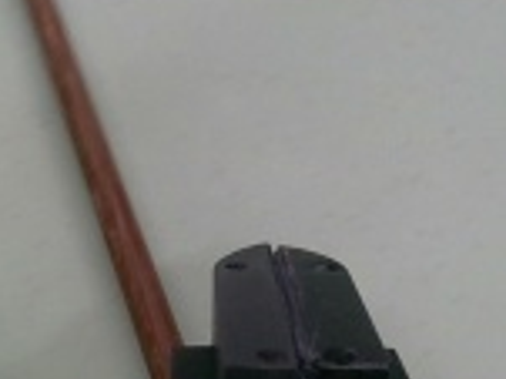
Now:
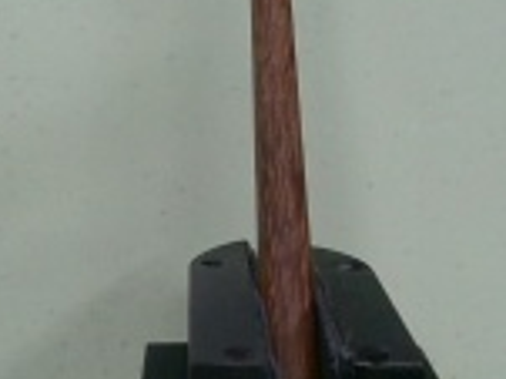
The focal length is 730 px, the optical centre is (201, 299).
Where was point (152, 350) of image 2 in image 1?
on the gripper
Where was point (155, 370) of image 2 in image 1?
on the gripper
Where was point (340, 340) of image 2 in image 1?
on the gripper
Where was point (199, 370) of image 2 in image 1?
on the gripper
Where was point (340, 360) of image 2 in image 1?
on the gripper
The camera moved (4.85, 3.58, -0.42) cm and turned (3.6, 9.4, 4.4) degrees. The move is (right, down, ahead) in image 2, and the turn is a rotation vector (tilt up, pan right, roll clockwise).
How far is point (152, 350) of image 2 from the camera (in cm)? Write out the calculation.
Same point in image 1: it moves with the camera, so can't triangulate
Depth by eye ≈ 9.0 cm
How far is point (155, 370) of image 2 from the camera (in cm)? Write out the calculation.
Same point in image 1: it moves with the camera, so can't triangulate
Depth by eye ≈ 8.6 cm
